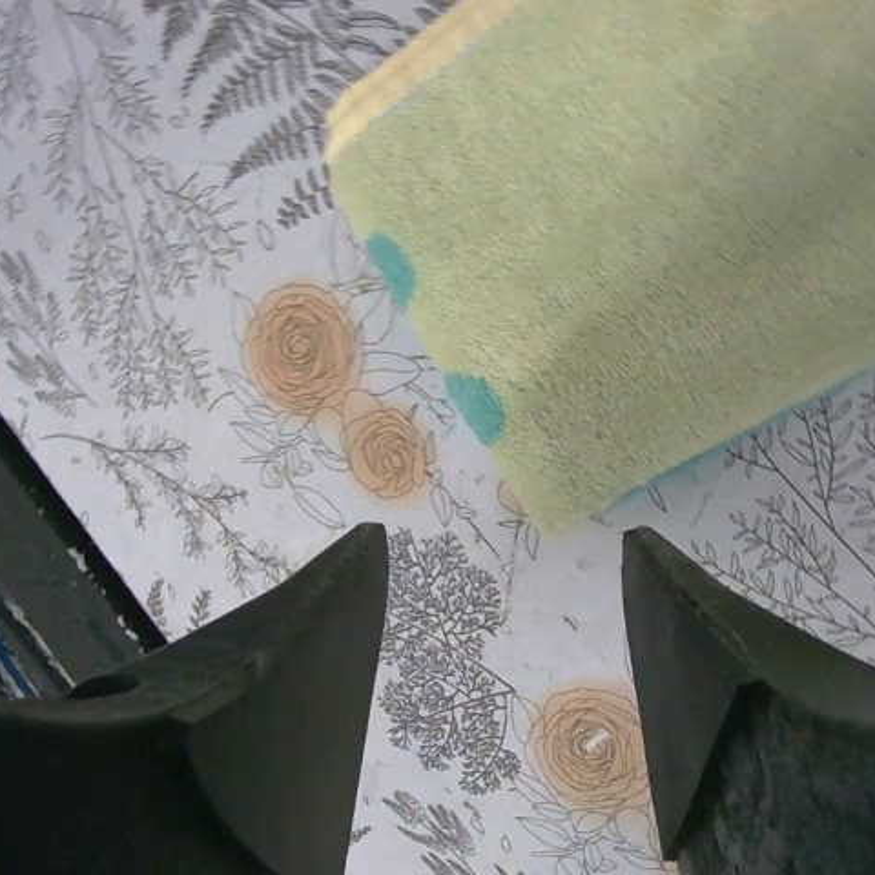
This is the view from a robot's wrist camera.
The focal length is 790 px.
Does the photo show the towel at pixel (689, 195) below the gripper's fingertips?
No.

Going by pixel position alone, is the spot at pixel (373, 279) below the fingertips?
No.

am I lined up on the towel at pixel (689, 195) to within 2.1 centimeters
no

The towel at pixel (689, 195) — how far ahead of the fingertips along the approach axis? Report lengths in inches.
3.0 inches forward.

